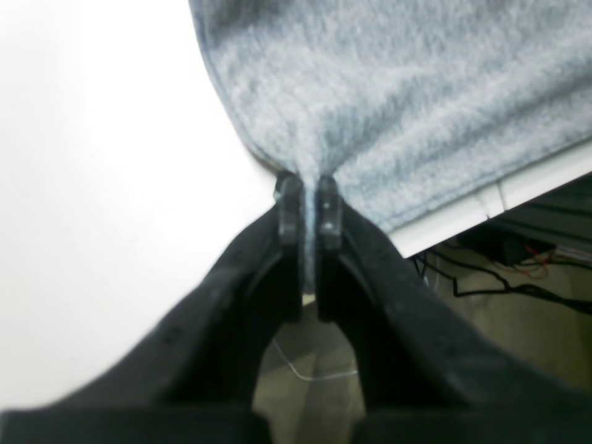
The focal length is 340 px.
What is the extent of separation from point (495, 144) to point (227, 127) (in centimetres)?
11.7

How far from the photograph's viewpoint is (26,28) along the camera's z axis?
0.124m

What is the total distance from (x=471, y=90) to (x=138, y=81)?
136 mm

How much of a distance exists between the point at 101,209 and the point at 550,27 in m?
0.206

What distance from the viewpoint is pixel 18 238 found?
0.136 metres

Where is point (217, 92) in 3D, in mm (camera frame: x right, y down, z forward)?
(-30, -51, 133)

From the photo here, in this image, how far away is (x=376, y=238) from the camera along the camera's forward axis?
8.6 cm

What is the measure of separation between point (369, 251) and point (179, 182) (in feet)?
0.293

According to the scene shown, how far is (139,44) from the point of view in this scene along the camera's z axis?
0.420 feet

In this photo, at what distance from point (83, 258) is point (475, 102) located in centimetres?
17.6

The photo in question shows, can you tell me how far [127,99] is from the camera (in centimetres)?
13.1

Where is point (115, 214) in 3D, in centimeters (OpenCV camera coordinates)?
(-7.2, -0.3, 13.8)

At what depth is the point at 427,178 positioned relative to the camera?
5.62 inches

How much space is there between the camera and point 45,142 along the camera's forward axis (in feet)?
0.429

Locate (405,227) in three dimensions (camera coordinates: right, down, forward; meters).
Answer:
(0.050, 0.002, 0.149)

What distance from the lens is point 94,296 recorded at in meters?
0.143

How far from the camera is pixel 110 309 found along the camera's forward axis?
0.145 meters

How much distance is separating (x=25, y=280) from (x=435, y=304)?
0.155m
